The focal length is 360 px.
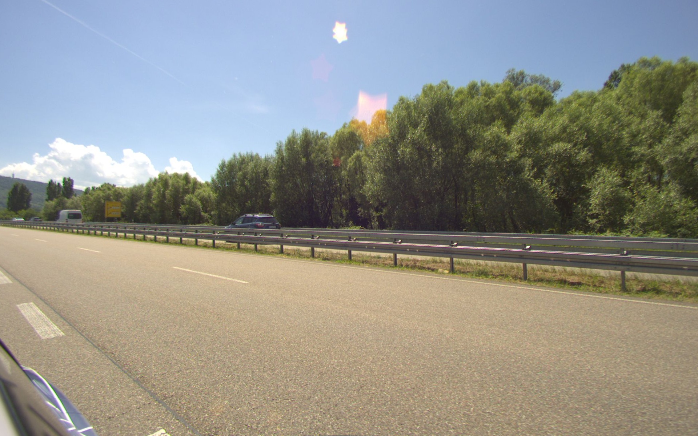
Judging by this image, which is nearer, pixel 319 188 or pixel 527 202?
pixel 527 202

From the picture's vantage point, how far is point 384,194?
31914 millimetres

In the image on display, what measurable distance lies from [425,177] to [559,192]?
10753 mm

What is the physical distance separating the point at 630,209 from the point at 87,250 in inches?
1185

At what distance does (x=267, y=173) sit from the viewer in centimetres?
5052

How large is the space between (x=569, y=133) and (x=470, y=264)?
74.4 ft

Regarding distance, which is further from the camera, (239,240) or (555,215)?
(555,215)

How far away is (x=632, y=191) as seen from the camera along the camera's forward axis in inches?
1043

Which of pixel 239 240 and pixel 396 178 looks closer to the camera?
pixel 239 240

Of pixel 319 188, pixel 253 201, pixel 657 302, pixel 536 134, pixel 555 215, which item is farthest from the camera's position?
pixel 253 201

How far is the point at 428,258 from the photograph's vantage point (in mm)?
11982

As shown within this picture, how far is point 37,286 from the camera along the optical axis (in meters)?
8.18

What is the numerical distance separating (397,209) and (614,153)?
15990 mm

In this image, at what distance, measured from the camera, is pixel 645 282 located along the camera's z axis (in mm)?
8115

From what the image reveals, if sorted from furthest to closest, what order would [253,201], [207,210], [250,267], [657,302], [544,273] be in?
[207,210]
[253,201]
[250,267]
[544,273]
[657,302]

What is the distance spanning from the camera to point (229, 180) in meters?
53.5

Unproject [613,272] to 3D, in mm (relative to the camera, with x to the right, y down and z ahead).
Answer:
(6694, 1341, 8996)

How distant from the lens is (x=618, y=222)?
2288 centimetres

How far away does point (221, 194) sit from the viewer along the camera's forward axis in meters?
51.2

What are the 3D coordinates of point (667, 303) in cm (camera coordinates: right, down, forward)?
(561, 147, 628)

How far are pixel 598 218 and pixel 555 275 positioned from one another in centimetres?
1876

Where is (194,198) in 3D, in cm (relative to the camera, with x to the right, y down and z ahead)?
(-2414, -284, 5864)

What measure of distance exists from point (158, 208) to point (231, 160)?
17664mm
